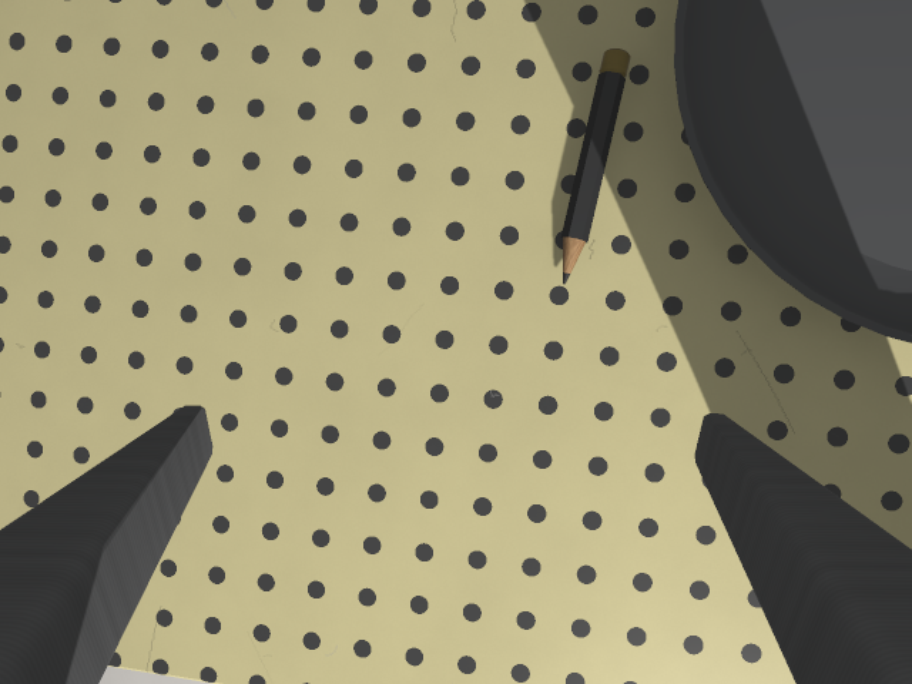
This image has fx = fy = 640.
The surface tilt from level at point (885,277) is 16°.
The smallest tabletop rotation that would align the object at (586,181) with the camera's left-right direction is 77°.
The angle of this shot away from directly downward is 7°.
